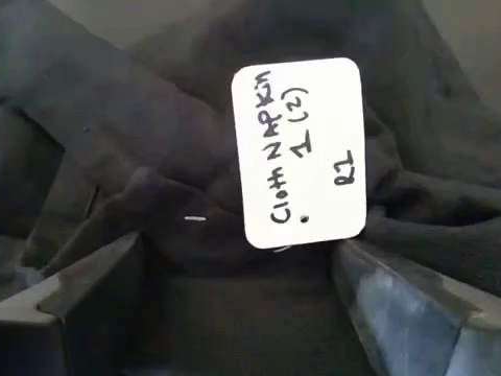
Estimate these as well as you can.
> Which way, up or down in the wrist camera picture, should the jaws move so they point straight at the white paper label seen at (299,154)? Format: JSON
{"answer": "up"}
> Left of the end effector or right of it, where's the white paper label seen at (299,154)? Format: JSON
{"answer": "right"}
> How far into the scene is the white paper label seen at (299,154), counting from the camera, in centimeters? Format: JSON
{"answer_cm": 8.5}
